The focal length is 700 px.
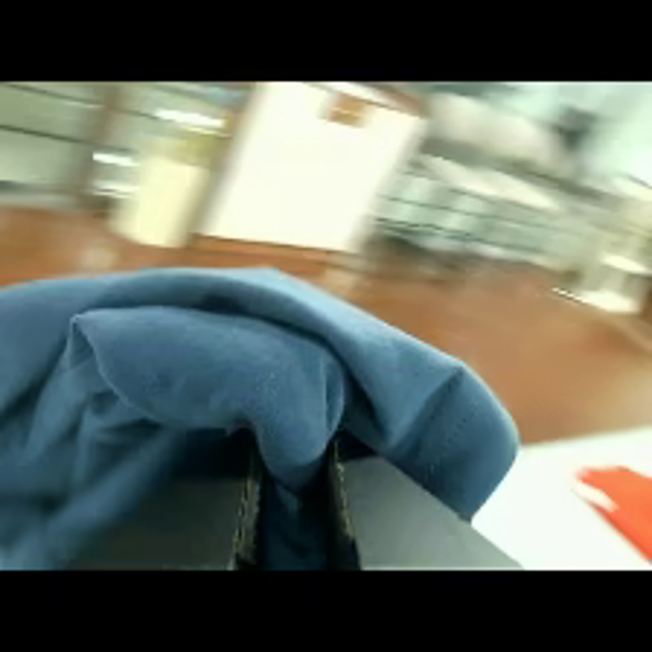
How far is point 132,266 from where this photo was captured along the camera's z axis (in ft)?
4.309
